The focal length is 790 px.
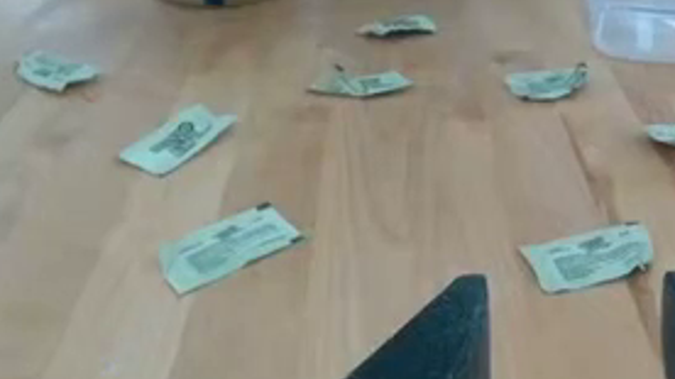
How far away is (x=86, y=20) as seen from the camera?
25.04 inches

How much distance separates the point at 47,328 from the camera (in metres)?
0.347

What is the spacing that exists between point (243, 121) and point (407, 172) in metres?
0.114

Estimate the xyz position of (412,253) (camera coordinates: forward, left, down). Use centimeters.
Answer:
(36.8, -3.5, 2.9)

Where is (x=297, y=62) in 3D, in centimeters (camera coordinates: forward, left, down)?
(55.3, 2.5, -8.7)

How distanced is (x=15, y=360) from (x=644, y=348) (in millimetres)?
243

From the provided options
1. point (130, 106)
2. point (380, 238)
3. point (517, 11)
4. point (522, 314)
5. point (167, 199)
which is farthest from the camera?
point (517, 11)

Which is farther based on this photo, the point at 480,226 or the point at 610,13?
the point at 610,13

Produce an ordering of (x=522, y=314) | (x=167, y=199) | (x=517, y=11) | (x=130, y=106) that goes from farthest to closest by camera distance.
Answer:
(x=517, y=11) → (x=130, y=106) → (x=167, y=199) → (x=522, y=314)

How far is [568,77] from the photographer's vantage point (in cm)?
50.6

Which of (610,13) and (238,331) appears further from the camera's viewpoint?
(610,13)

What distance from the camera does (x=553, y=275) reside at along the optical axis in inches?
13.54

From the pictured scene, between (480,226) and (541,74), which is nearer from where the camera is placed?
(480,226)

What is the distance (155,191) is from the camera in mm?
428

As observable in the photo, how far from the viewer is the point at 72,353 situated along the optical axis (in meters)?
0.334

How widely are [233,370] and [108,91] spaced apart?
26.8 centimetres

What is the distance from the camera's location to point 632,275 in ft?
1.113

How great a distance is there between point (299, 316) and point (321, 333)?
0.015 metres

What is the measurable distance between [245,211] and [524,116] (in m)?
0.178

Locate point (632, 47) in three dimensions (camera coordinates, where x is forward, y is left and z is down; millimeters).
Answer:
(533, -208, -101)

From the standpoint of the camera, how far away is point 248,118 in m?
0.489

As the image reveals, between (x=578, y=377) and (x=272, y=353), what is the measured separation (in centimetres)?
11.9

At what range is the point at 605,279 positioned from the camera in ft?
1.107
